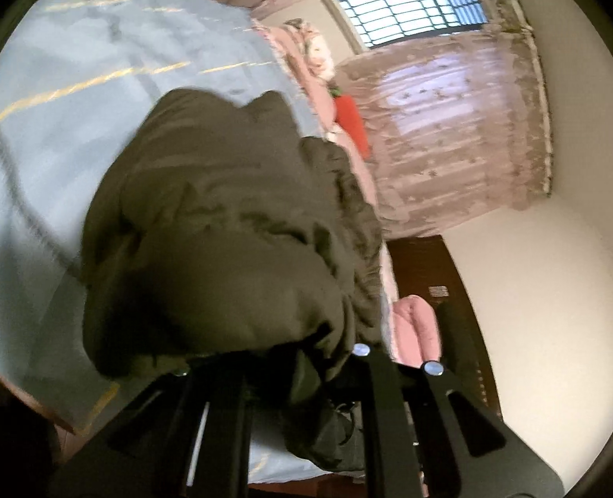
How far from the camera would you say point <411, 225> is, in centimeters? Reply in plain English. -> Measured from the camera, point <411, 225> is 202.6 centimeters away.
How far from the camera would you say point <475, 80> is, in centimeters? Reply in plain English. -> Measured from the camera, point <475, 80> is 107.9 centimeters away.
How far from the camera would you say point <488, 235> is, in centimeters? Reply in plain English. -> Measured from the camera, point <488, 235> is 176.0 centimeters away.
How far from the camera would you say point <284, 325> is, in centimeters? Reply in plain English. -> Measured from the camera, point <284, 325> is 6.7 centimeters away.
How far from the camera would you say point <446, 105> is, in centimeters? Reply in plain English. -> Measured from the camera, point <446, 105> is 129.0 centimeters away.
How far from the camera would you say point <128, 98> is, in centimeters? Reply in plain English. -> Measured from the camera, point <128, 98> is 13.0 centimeters away.
